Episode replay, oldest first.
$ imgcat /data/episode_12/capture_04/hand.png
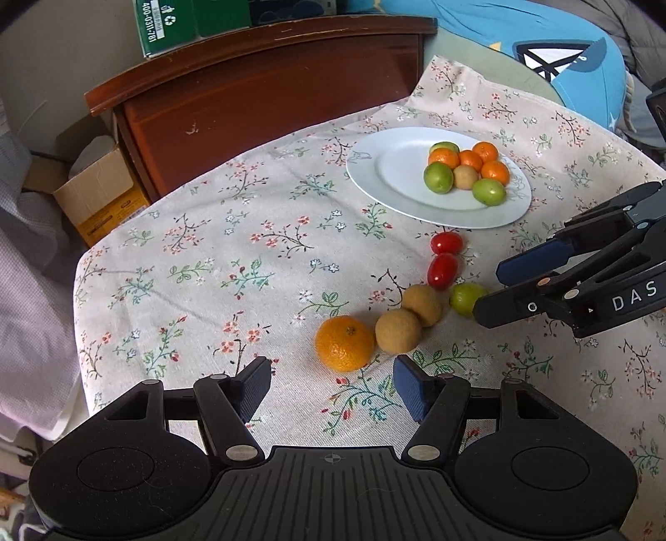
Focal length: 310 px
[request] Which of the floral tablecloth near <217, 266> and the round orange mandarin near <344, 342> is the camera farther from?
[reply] floral tablecloth
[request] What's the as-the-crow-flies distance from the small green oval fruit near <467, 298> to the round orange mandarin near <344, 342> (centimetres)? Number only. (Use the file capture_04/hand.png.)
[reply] 8.7
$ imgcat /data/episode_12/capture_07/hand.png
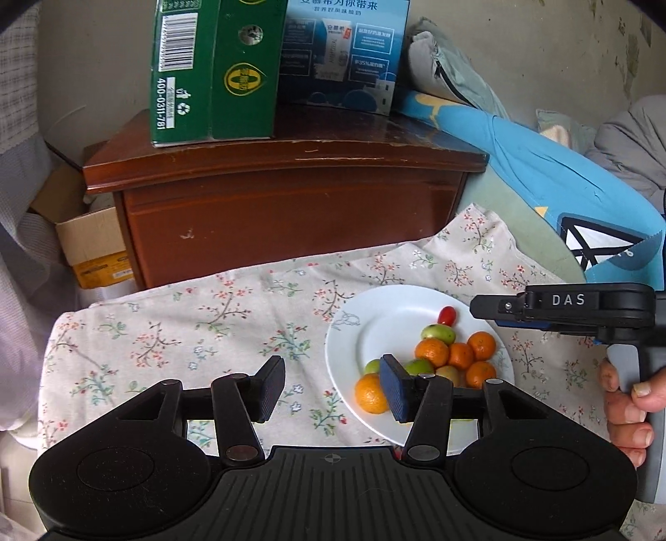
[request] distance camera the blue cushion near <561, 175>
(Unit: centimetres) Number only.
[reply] 28.2
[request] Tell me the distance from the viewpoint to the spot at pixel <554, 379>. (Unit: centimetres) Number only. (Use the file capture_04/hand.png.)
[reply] 16.3
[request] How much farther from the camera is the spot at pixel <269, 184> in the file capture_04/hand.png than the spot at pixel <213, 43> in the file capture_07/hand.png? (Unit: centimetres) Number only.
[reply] 13.6
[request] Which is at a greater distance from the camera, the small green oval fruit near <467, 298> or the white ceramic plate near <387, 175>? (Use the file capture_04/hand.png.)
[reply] white ceramic plate
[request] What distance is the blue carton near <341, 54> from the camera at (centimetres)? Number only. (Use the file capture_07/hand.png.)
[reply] 41.6
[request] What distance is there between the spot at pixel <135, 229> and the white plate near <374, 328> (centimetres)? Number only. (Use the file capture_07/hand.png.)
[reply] 27.4
